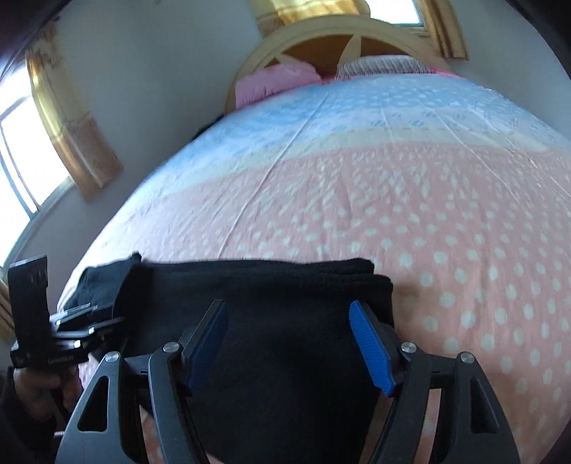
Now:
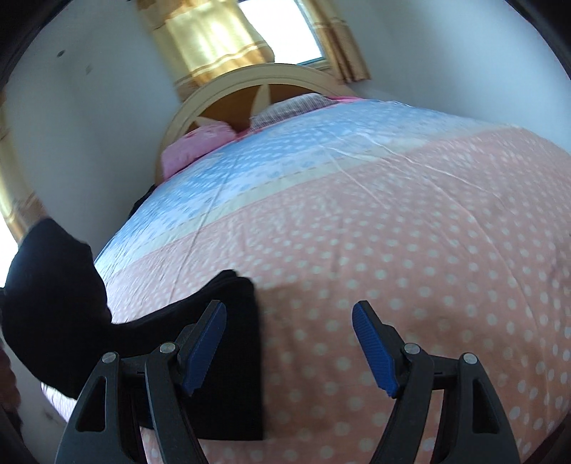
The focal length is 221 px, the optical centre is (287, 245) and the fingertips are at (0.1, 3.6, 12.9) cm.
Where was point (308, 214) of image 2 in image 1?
[436, 186]
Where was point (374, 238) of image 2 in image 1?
[525, 253]
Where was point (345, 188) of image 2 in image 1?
[474, 167]
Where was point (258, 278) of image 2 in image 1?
[372, 259]
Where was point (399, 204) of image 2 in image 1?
[539, 217]
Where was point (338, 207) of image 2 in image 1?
[473, 190]
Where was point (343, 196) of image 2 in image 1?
[475, 177]
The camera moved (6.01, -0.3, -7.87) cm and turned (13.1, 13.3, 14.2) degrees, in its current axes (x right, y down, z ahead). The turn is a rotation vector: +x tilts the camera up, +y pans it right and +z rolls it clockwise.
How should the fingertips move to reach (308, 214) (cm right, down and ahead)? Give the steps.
Match in image 1: (436, 186)
Lens distortion: too large to triangulate
Depth ~ 29.2 cm
Right of the camera = (x - centre x) * depth / focal length = (308 - 287) * 29.2 / 221 = 2.8 cm
Down from the camera = (y - centre y) * depth / focal length = (214 - 245) * 29.2 / 221 = -4.1 cm
From the fingertips = (right, down, depth) - fingertips = (2.8, -4.1, 29.2) - (0.1, 3.6, 12.9) = (2.7, -7.7, 16.3) cm
Between the fingers? no
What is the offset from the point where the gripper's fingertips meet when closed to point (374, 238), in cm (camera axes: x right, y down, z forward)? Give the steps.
Match in image 1: (525, 253)
Lens distortion: too large to triangulate
Depth ~ 20.4 cm
Right of the camera ~ 8.5 cm
Down from the camera ~ -0.7 cm
From the fingertips = (right, down, depth) - fingertips = (8.5, -0.7, 20.4) - (0.1, 3.6, 12.9) = (8.4, -4.3, 7.5) cm
Between the fingers? no
